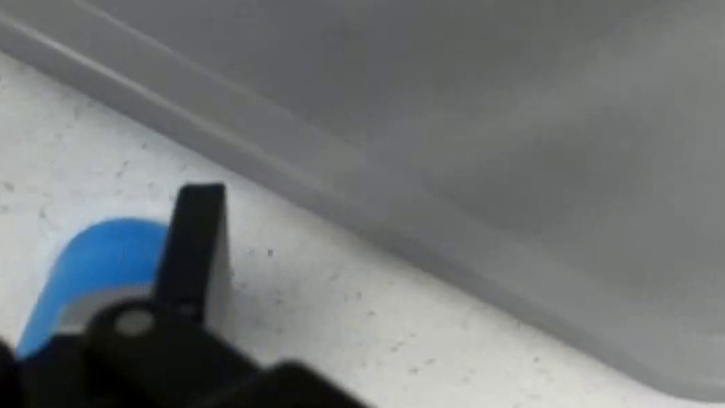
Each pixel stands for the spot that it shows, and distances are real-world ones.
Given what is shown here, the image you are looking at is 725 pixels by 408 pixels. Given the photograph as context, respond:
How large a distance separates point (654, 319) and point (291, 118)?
0.165 meters

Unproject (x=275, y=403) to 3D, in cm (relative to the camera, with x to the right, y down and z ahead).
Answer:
(-0.8, 1.8, 9.4)

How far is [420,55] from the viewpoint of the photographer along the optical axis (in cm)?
32.4

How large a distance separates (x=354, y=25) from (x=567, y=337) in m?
0.145

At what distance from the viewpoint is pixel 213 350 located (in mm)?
107

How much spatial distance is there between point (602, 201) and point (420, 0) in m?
0.104

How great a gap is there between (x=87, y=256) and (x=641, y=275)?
202mm

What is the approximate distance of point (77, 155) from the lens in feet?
1.102

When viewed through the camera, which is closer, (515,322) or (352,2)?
(352,2)

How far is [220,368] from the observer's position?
0.342 ft

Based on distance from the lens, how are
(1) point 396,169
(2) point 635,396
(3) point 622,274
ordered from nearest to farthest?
(1) point 396,169
(3) point 622,274
(2) point 635,396

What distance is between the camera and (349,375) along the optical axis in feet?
1.320

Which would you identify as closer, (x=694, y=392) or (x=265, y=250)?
(x=265, y=250)

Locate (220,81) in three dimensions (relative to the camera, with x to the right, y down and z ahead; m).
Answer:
(-0.046, -0.040, 0.322)

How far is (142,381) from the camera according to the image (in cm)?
10.3

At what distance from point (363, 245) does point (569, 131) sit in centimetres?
8.4

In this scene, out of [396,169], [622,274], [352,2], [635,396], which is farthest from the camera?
[635,396]

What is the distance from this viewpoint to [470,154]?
34.7 centimetres

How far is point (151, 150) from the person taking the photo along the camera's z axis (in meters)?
0.338

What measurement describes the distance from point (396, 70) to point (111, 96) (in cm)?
9.2

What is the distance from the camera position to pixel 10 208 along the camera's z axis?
0.345 metres

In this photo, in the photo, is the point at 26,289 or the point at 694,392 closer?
the point at 26,289

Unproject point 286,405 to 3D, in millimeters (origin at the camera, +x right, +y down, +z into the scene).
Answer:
(-7, 18, 94)
